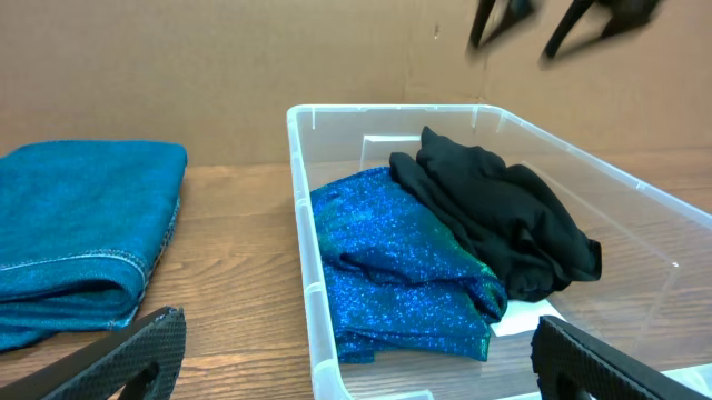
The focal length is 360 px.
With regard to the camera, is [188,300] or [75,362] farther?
[188,300]

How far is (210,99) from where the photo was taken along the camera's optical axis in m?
0.542

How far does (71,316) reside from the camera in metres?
0.278

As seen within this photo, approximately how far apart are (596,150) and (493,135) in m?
0.434

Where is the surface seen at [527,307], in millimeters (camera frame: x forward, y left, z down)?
(342, -162, 101)

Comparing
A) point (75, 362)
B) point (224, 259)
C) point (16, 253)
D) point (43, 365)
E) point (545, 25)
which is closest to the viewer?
point (75, 362)

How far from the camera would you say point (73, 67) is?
1.586 feet

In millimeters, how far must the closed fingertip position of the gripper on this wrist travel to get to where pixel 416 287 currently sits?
202

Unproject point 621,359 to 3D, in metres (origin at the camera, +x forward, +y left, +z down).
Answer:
(0.068, -0.050, 0.030)

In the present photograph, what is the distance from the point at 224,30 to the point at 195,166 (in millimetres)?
214

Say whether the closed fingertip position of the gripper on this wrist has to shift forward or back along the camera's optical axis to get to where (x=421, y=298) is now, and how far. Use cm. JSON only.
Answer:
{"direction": "forward", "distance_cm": 18.4}

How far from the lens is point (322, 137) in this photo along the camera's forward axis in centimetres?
43.5

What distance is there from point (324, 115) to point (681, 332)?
38.7 cm

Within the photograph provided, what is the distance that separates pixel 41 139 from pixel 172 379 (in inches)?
23.99

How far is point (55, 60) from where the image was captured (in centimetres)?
47.5

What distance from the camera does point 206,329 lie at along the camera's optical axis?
302mm

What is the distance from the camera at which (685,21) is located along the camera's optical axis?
65.5 centimetres

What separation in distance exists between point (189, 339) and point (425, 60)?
1.684 ft

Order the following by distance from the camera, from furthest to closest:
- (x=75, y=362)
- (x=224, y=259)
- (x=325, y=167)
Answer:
(x=325, y=167), (x=224, y=259), (x=75, y=362)

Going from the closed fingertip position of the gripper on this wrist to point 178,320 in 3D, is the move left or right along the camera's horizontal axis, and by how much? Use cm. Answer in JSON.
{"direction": "left", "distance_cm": 4.6}

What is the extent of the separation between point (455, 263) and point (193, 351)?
219 millimetres

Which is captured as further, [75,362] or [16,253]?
[16,253]

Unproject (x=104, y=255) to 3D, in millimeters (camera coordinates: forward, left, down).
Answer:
(284, 202, 43)

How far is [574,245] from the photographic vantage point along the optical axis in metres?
0.306

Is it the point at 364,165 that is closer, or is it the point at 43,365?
the point at 43,365

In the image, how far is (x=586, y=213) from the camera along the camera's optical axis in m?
0.341

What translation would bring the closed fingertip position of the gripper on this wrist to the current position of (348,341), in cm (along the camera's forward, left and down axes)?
(16.1, 0.6, 6.6)
